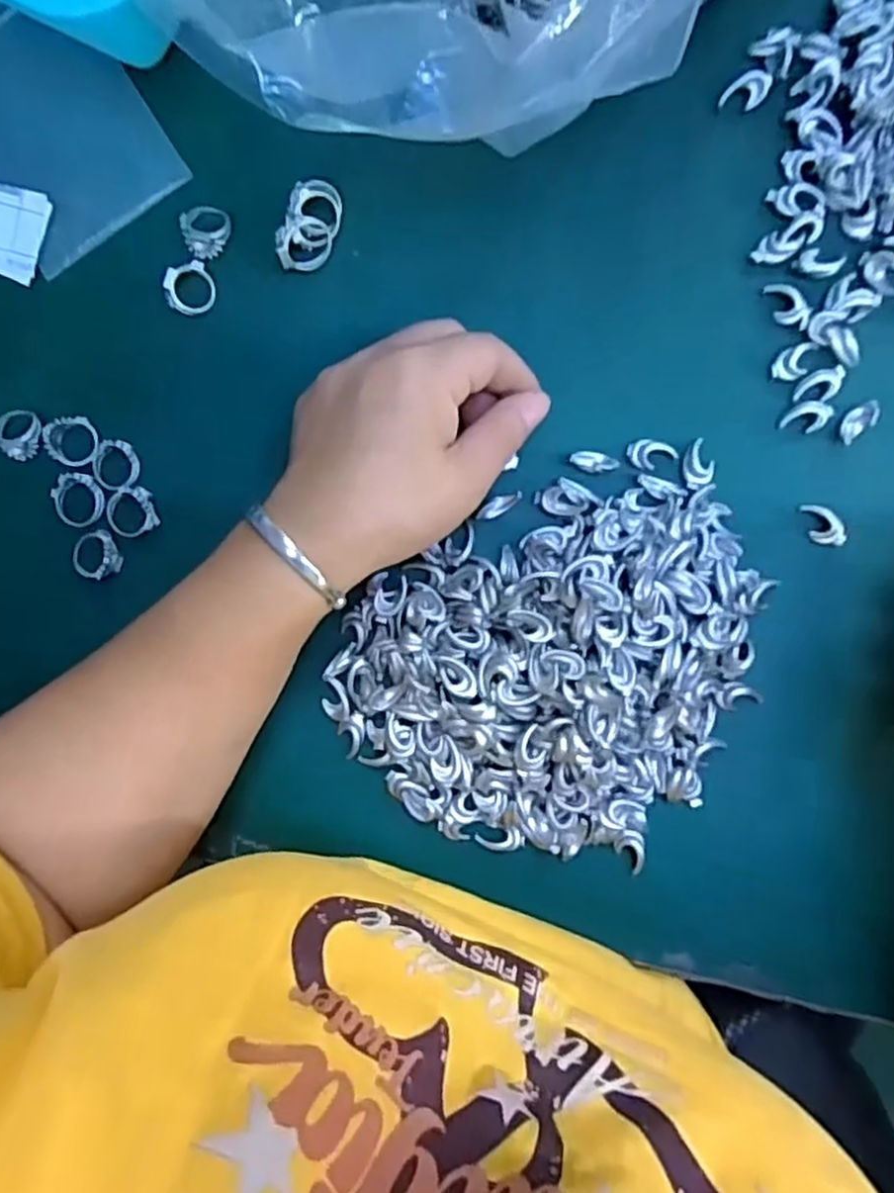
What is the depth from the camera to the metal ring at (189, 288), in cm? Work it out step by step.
Edge pixels: (190, 259), (190, 317)
True span across the view: about 2.5 cm
Apparent span = 317 - 259 = 58 px
Focal length: about 730 px
Depth = focal length * true span / apparent span = 730 * 2.5 / 58 = 31.5 cm
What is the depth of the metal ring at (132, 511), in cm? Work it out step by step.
Edge pixels: (105, 517), (159, 517)
True span across the view: about 2.4 cm
Apparent span = 159 - 105 = 54 px
Depth = focal length * true span / apparent span = 730 * 2.4 / 54 = 32.4 cm
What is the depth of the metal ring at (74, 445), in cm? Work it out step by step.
Edge pixels: (41, 440), (99, 440)
True span across the view: about 2.6 cm
Apparent span = 99 - 41 = 58 px
Depth = focal length * true span / apparent span = 730 * 2.6 / 58 = 32.7 cm
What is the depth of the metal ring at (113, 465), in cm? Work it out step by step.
Edge pixels: (116, 439), (115, 489)
True span across the view: about 2.2 cm
Apparent span = sqrt((116 - 115)^2 + (489 - 439)^2) = 50 px
Depth = focal length * true span / apparent span = 730 * 2.2 / 50 = 32.1 cm
